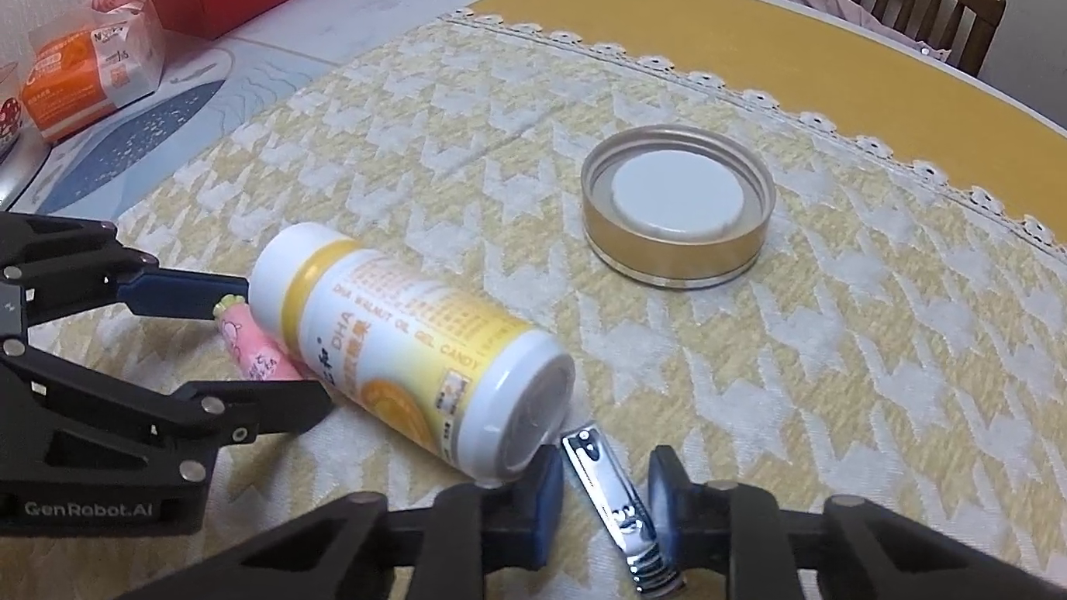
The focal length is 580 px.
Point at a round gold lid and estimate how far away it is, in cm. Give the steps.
Pixel: (678, 205)
Opposite edges: (583, 206), (774, 206)
Span in the image = 774 - 583 = 191 px
Real span ~ 7.3 cm
Distance from the camera = focal length * real span / span in the image = 580 * 7.3 / 191 = 22.2 cm
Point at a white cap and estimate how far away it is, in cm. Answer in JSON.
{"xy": [286, 255], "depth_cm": 16.3}
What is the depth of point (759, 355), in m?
0.197
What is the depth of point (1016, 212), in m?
0.257
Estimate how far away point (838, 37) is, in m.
0.378
